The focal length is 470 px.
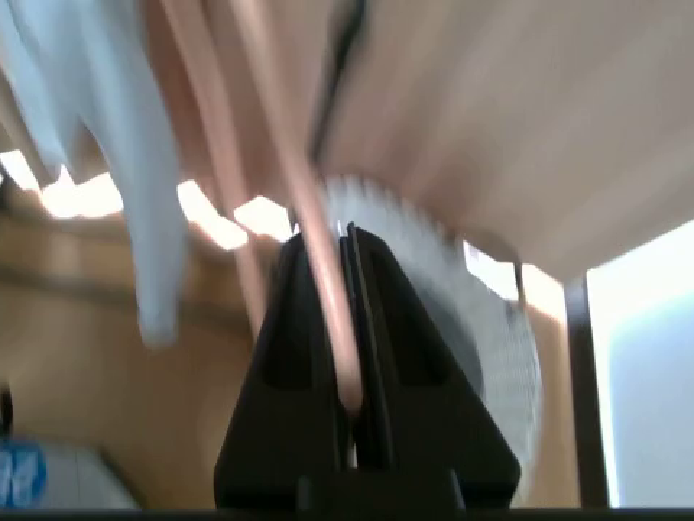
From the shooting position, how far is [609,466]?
1114 mm

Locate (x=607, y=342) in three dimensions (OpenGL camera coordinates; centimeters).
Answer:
(62.9, -19.8, -120.4)

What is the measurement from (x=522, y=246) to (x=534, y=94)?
552 mm

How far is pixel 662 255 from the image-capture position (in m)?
1.137

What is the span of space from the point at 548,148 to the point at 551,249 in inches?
17.12

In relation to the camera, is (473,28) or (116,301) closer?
(473,28)

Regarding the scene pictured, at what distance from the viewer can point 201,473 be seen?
0.998 meters

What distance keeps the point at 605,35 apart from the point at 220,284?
0.903 meters

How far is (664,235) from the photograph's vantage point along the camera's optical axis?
119.1 centimetres

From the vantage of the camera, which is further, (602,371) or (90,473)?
(602,371)

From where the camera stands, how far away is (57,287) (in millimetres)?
1060

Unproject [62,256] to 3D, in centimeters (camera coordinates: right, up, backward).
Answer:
(-69.0, 0.9, -109.0)

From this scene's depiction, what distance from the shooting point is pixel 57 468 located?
72.8 centimetres

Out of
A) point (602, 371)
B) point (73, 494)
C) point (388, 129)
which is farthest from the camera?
point (602, 371)

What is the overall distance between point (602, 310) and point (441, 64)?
0.806 metres

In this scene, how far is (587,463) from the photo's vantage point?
116.2 centimetres

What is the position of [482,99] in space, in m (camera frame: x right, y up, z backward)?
(0.233, 0.279, -0.846)

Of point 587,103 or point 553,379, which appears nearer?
point 587,103

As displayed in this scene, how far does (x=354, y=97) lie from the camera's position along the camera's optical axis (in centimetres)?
83.6

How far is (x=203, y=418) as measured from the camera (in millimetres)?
1043

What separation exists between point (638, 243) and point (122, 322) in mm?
1276

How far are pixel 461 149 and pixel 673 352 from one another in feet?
2.031

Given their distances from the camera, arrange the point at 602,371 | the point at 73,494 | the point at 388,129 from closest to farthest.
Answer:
1. the point at 73,494
2. the point at 388,129
3. the point at 602,371
